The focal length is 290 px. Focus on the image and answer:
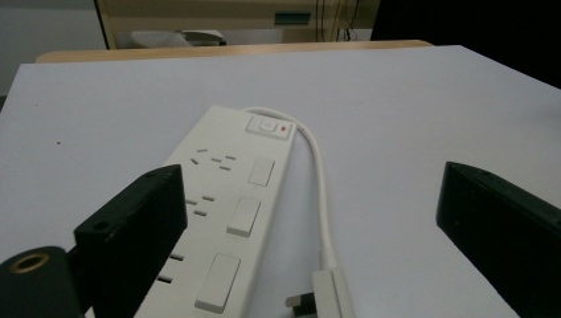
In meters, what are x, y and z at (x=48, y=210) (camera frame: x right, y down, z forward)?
(-0.159, 0.035, 0.195)

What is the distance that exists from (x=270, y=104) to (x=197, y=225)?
206 millimetres

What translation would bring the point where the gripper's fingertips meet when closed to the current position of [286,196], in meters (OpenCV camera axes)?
(-0.005, 0.023, 0.119)

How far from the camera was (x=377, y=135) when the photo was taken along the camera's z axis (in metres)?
0.321

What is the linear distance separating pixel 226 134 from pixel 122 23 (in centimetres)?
137.4

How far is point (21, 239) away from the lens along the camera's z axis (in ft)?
0.581

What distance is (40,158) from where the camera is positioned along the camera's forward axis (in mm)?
230

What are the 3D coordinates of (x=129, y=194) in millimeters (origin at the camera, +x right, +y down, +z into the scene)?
(-41, 9, 77)

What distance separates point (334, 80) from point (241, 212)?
30.0cm

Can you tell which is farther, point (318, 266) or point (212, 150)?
point (212, 150)

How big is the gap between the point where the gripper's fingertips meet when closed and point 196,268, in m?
0.082

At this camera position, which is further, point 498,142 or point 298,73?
point 298,73

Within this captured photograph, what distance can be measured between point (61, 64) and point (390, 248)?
1.385ft

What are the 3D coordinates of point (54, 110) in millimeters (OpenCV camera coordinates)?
(-223, -48, 281)

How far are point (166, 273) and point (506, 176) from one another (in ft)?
1.074

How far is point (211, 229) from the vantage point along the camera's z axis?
0.169 metres

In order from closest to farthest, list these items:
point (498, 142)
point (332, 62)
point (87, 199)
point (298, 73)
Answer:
point (87, 199) < point (498, 142) < point (298, 73) < point (332, 62)

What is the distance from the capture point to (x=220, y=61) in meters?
0.420

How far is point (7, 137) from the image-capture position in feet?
0.804

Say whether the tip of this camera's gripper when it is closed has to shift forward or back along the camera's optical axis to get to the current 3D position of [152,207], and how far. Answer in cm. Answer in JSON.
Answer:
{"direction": "back", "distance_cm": 3.6}

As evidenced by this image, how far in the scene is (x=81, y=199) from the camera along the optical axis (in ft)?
0.672

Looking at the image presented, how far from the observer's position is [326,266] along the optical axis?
164 mm

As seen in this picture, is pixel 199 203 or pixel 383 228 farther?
pixel 383 228

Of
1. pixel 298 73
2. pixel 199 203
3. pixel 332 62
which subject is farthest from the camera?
pixel 332 62

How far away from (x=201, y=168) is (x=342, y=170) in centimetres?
12.9

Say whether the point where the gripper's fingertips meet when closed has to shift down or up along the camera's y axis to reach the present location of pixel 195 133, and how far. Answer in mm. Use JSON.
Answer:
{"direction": "up", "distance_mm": 29}

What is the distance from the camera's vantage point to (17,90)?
300 mm
